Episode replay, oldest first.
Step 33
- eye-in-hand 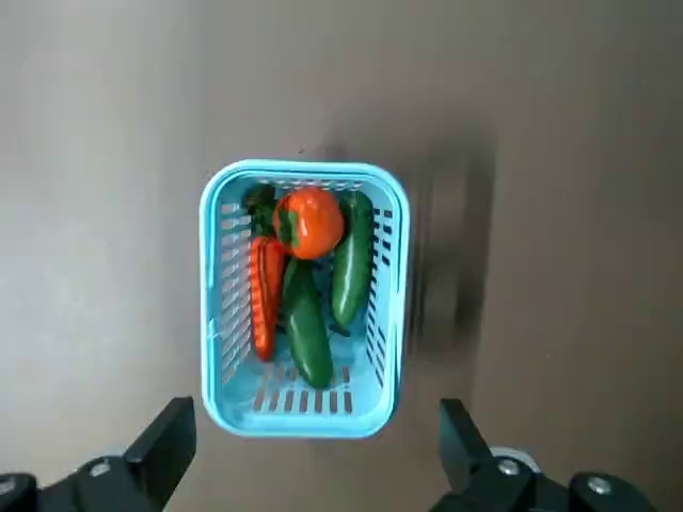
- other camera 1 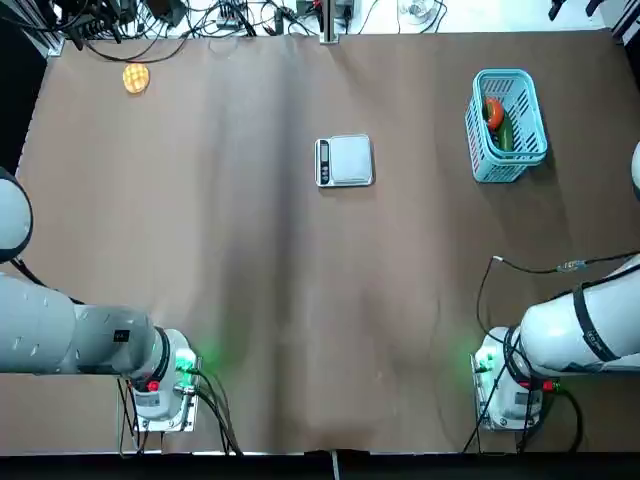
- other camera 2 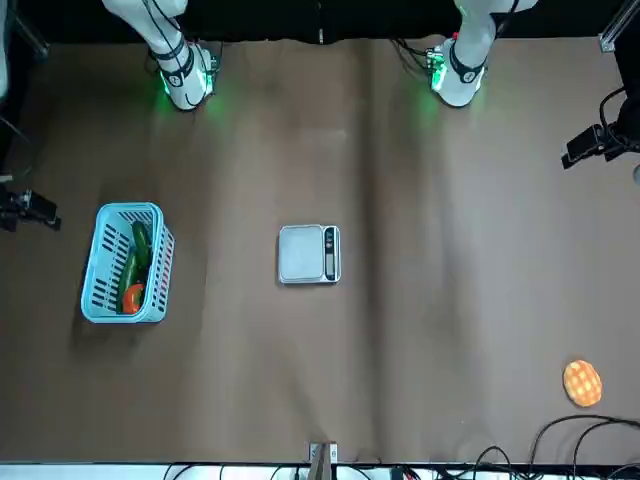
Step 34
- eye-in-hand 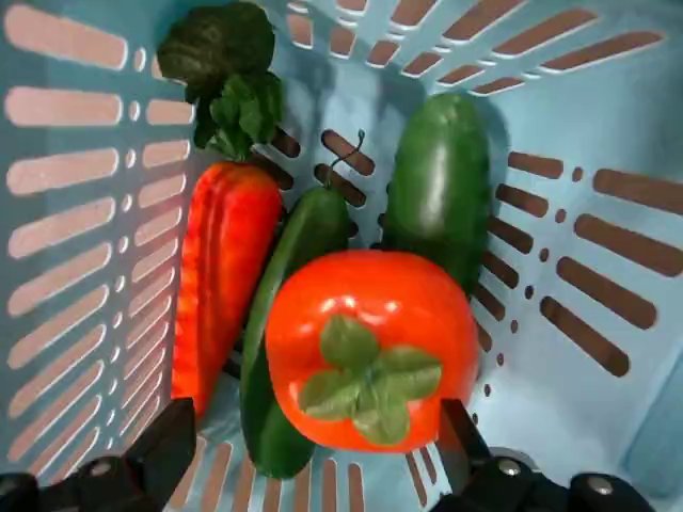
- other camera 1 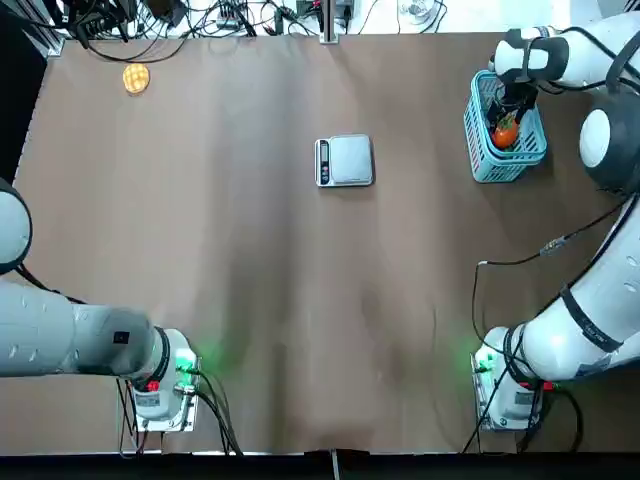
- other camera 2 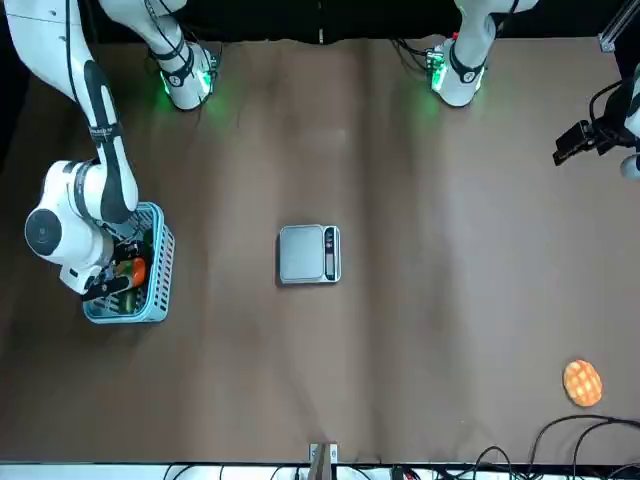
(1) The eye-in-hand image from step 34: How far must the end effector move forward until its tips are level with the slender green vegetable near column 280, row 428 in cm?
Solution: About 4.4 centimeters.
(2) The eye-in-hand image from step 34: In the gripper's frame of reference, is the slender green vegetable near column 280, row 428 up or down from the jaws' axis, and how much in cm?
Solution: 3.5 centimeters down.
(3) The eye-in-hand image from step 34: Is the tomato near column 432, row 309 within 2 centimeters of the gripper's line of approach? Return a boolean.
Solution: False
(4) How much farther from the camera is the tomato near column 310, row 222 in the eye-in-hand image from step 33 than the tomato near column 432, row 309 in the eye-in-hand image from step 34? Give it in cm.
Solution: 30.4 centimeters.
